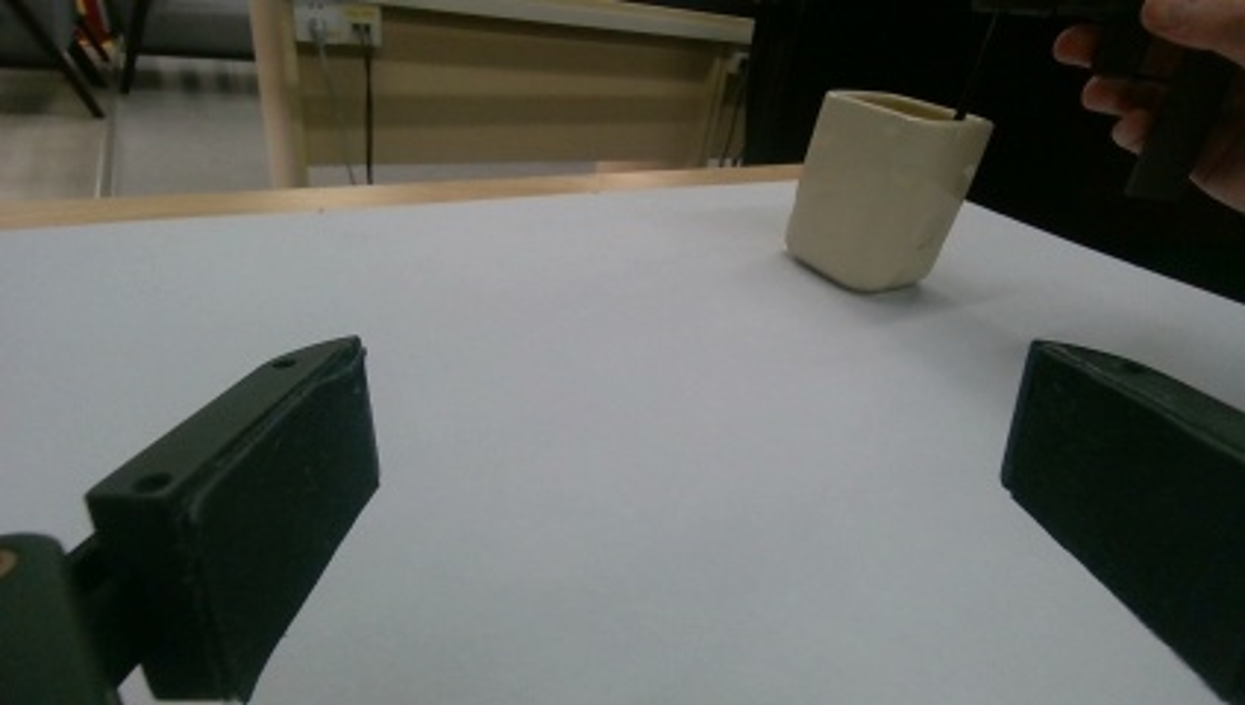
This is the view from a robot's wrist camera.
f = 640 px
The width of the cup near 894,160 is 9.6 cm.
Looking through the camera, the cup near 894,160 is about 35.6 cm away.
